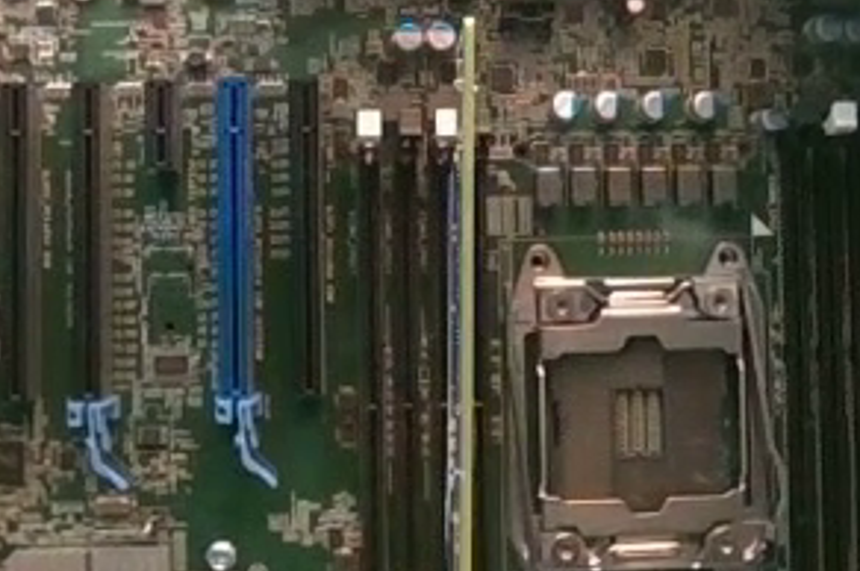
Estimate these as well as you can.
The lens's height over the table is 34 cm.
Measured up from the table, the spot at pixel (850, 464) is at 0 cm.
